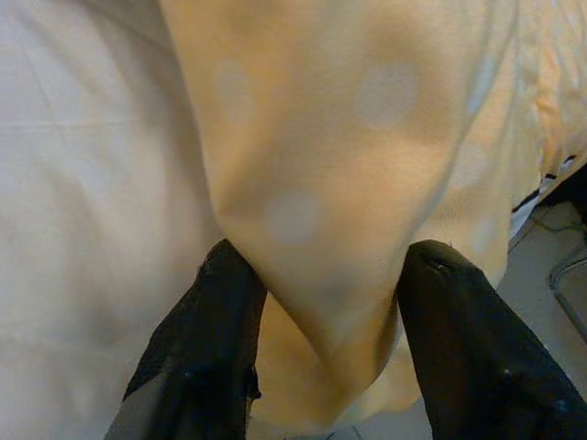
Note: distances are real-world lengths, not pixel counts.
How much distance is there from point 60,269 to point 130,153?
4.4 centimetres

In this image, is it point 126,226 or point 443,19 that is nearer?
point 443,19

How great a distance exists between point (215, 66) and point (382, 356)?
71mm

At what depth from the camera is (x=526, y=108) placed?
26.0cm

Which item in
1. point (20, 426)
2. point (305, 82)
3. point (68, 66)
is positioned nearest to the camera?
point (305, 82)

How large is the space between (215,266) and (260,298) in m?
0.011

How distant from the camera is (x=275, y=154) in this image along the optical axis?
6.8 cm

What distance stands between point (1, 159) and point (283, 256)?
4.05 inches

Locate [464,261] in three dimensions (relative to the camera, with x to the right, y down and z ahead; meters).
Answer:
(0.032, 0.008, 0.074)

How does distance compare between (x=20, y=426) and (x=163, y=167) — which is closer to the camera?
(x=20, y=426)

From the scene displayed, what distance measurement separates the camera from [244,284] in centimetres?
6.8

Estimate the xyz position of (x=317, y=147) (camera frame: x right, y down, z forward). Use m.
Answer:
(0.004, -0.012, 0.067)

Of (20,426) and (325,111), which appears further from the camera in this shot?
(20,426)

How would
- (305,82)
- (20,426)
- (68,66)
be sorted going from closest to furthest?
(305,82)
(20,426)
(68,66)

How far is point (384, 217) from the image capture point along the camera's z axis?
7.1 centimetres

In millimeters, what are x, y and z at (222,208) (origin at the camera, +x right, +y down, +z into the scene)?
(-13, -2, 74)

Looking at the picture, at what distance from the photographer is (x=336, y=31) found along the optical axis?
0.063m

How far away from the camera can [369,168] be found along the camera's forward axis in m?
0.070

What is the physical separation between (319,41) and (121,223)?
98 millimetres

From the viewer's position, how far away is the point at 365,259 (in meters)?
0.072

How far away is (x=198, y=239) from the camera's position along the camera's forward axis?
146mm

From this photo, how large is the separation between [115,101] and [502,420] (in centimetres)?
14.6

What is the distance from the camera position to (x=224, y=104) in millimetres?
70
